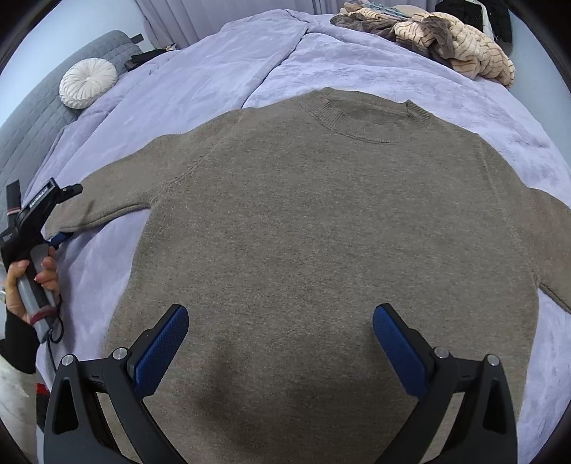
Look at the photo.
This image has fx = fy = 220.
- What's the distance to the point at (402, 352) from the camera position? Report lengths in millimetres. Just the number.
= 74
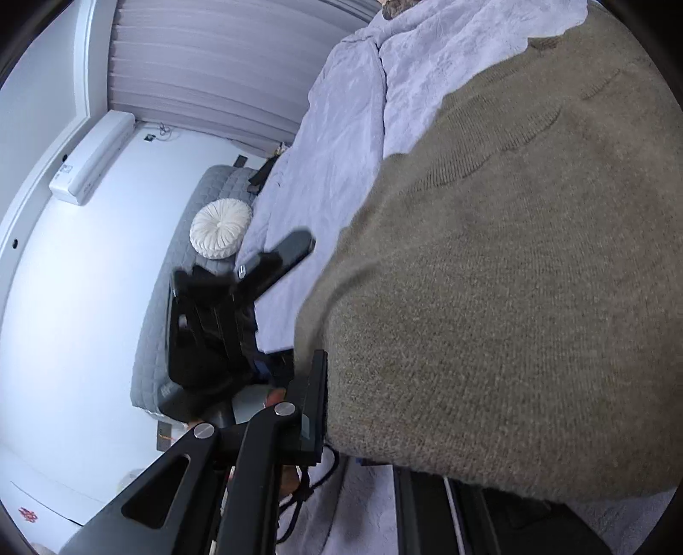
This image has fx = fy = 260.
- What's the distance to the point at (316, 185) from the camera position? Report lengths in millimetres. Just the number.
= 467
